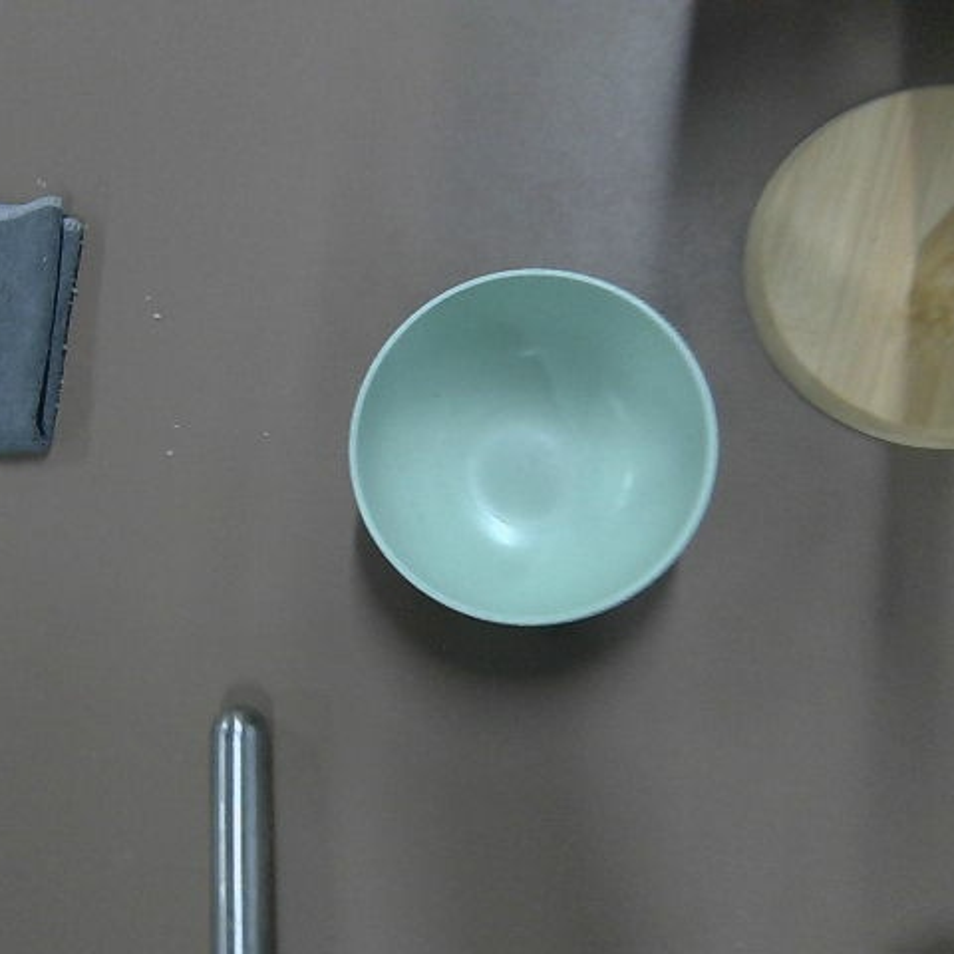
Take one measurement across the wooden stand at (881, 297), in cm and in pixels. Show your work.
True size: about 14.2 cm
Edges: (881, 100), (881, 438)
Size in the image = 438 - 100 = 338 px
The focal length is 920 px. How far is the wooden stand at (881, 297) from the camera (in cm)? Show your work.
Distance from the camera = focal length * true size / size in the image = 920 * 14.2 / 338 = 38.7 cm
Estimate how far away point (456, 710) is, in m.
0.385
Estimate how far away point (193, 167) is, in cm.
44.9
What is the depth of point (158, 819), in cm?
39.9
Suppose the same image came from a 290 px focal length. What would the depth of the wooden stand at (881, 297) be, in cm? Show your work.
Distance from the camera = focal length * true size / size in the image = 290 * 14.2 / 338 = 12.2 cm
